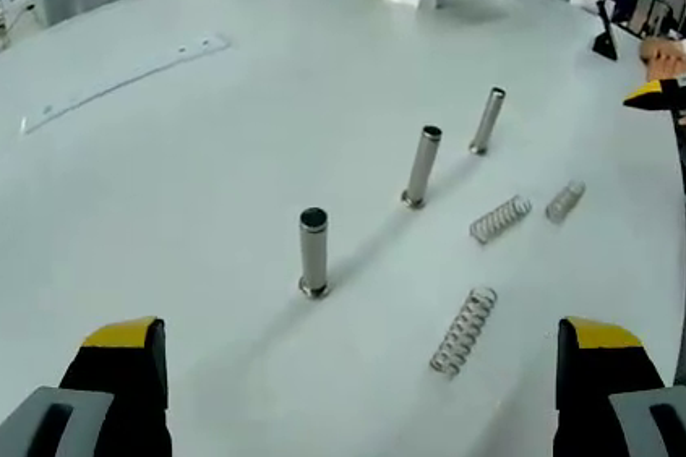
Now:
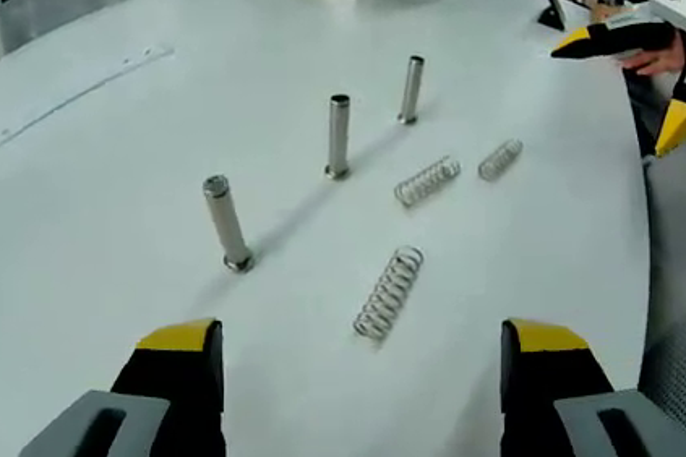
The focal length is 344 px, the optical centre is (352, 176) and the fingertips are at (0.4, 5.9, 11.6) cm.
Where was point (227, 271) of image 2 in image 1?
[302, 296]
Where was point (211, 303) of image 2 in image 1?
[286, 328]
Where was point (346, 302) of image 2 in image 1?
[422, 338]
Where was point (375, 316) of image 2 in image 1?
[451, 354]
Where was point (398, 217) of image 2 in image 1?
[471, 254]
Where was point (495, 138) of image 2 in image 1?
[560, 177]
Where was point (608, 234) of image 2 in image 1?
[655, 284]
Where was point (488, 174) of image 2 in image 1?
[555, 215]
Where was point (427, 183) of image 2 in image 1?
[501, 222]
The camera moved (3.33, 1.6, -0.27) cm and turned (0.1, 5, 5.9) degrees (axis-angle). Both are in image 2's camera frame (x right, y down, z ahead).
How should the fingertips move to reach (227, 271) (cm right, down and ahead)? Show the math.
Match in image 1: (302, 296)
Lens distortion: too large to triangulate
Estimated depth ≈ 17.3 cm
Right of the camera ≈ -6.8 cm
Down from the camera ≈ 5.2 cm
Offset = (right, down, depth) - fingertips = (-6.8, 5.2, 17.3) - (0.4, 5.9, 11.6) = (-7.2, -0.7, 5.7) cm
If I closed now, would that point be between the fingertips? no
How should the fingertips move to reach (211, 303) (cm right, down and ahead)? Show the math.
Match in image 1: (286, 328)
Lens distortion: too large to triangulate
Estimated depth ≈ 15.7 cm
Right of the camera ≈ -7.2 cm
Down from the camera ≈ 6.6 cm
Offset = (right, down, depth) - fingertips = (-7.2, 6.6, 15.7) - (0.4, 5.9, 11.6) = (-7.6, 0.7, 4.1) cm
If I closed now, would that point be between the fingertips? no
